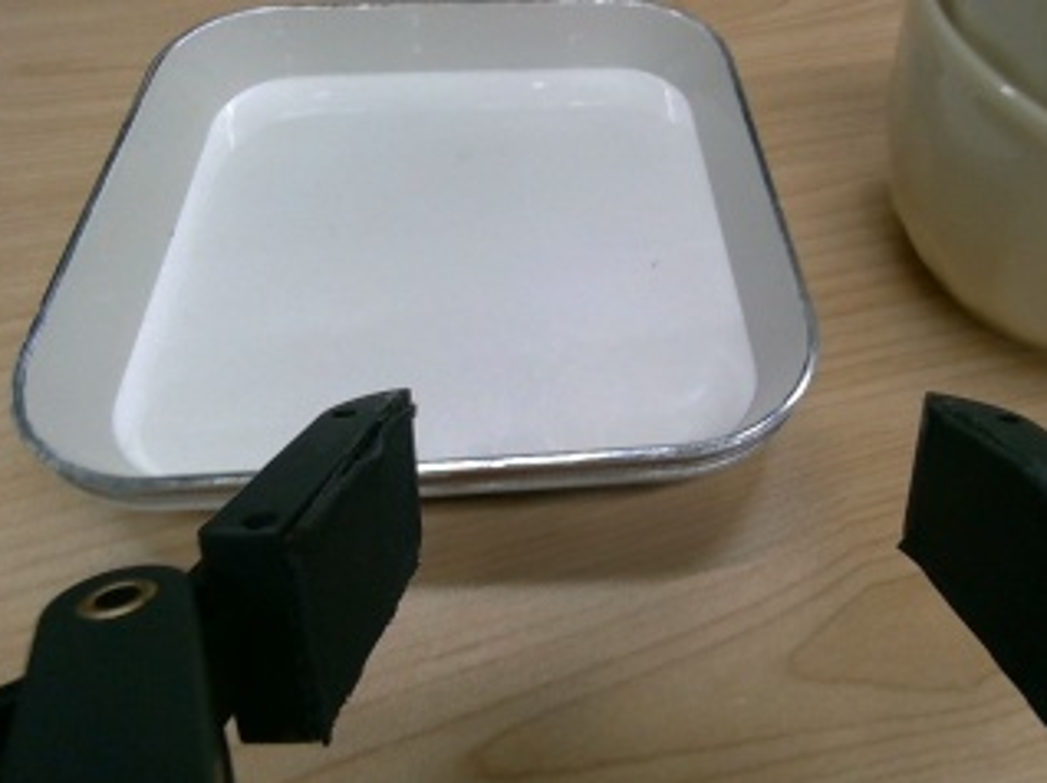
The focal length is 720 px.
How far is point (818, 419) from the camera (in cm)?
16.3
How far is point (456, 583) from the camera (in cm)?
13.8
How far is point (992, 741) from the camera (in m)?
0.127
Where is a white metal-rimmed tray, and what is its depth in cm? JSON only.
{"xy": [432, 199], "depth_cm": 18.9}
